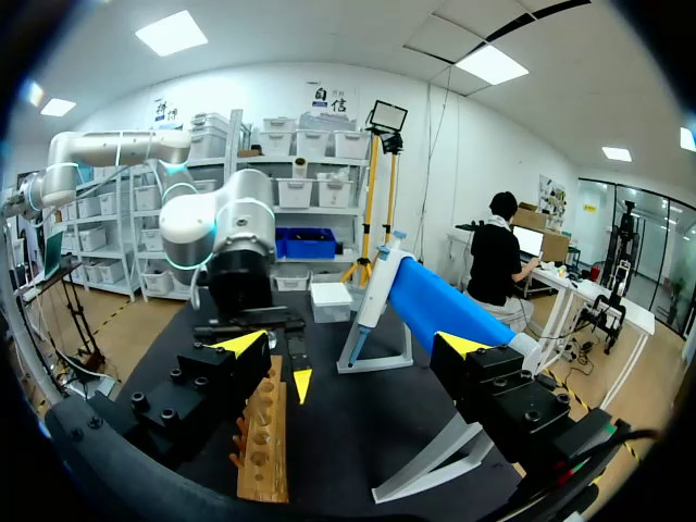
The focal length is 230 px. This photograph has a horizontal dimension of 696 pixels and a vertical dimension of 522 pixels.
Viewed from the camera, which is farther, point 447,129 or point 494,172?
point 494,172

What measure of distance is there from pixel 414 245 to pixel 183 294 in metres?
2.61

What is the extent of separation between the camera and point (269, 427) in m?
0.21

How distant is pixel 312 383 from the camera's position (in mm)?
393

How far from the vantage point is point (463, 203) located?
2.68 metres

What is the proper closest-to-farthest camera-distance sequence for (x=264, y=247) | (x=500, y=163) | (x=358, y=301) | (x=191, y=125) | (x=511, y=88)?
(x=264, y=247), (x=358, y=301), (x=191, y=125), (x=511, y=88), (x=500, y=163)

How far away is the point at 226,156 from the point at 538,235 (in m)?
2.69

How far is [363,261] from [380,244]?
2.239ft

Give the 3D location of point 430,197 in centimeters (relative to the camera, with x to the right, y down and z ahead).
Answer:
(91.7, -67.0, 255.7)

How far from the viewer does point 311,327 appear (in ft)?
1.90

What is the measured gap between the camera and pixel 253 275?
0.659ft

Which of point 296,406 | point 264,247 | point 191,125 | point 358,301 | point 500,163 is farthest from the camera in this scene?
point 500,163

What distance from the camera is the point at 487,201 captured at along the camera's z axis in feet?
9.00

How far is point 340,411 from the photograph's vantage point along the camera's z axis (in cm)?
32.9

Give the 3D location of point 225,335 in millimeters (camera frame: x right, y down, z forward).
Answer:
(-145, 93, 222)

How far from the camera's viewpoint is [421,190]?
2502 millimetres

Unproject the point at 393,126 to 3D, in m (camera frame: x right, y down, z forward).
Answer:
(0.320, -1.006, 1.599)

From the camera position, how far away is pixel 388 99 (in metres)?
2.15

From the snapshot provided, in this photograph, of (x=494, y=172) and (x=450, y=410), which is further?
(x=494, y=172)

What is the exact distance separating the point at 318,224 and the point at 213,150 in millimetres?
1321

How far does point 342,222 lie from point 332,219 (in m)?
0.11

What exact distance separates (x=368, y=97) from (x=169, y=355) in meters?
2.69

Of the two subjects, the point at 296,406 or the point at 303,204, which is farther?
the point at 303,204
